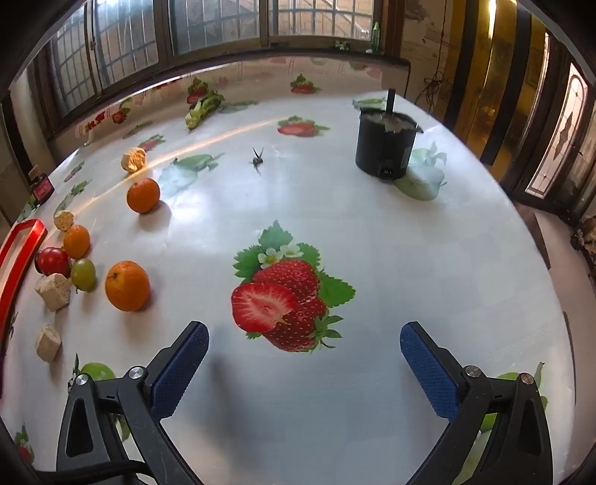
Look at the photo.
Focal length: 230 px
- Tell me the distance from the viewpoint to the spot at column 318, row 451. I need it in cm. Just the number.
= 8.4
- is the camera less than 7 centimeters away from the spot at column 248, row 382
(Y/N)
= N.
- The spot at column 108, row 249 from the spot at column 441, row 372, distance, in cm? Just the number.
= 26.3
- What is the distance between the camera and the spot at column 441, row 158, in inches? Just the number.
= 8.2
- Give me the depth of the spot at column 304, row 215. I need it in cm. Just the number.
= 18.2
